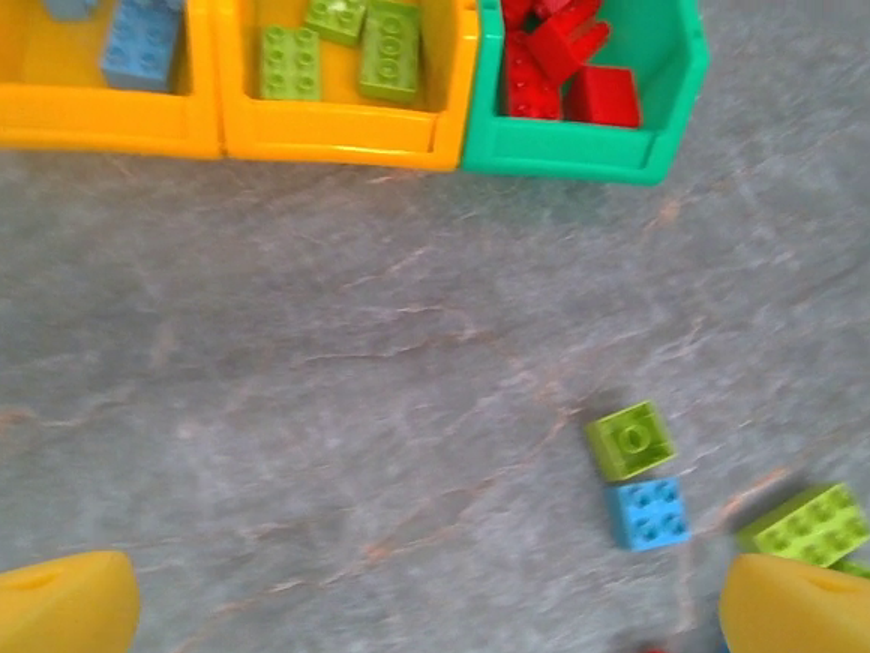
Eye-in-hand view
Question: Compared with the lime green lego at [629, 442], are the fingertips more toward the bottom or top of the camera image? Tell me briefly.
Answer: The fingertips are closer to the bottom edge than the lime green lego at [629, 442].

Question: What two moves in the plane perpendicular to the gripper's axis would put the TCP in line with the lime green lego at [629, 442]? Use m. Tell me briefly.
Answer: Move 0.104 m right and 0.098 m down.

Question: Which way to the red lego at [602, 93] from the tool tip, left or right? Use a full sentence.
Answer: Aligning the TCP with the red lego at [602, 93] requires a shift to the right.

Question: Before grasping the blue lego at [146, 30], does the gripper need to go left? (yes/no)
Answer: yes

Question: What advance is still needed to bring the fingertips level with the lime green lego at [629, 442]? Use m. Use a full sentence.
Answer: Measured along the approach axis, the fingertips are short of the lime green lego at [629, 442] by 0.188 m.

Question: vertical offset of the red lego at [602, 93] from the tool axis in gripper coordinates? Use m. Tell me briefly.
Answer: It's 0.064 m up in the gripper's frame.

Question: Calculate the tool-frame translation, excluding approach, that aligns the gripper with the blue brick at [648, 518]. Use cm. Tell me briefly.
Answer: You'd move 11.0 cm right and 12.5 cm down.

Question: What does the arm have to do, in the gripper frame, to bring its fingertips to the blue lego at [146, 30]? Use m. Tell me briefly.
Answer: You'd move 0.149 m left, 0.095 m up and 0.279 m forward.

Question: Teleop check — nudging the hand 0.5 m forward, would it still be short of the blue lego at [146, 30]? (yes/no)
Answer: no

